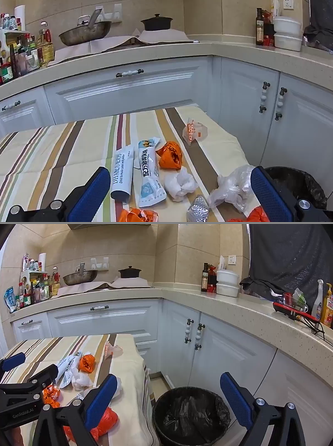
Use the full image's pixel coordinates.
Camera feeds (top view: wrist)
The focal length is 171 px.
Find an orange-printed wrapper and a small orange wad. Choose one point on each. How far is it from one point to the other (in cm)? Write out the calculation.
Orange-printed wrapper: pixel (194, 132), depth ≈ 34.7 cm
Small orange wad: pixel (170, 155), depth ≈ 26.9 cm
Difference in the image plane ≈ 5.5 cm
Depth difference = 34.7 - 26.9 = 7.8 cm
Straight-line distance = sqrt(difference in the image plane^2 + depth difference^2) = sqrt(5.5^2 + 7.8^2) = 9.5 cm
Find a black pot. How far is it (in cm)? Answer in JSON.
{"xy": [157, 22], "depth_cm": 86.0}
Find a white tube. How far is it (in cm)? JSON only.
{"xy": [123, 175], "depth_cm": 23.9}
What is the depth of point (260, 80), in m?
0.573
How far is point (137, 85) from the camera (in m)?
0.720
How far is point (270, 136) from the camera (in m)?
0.595
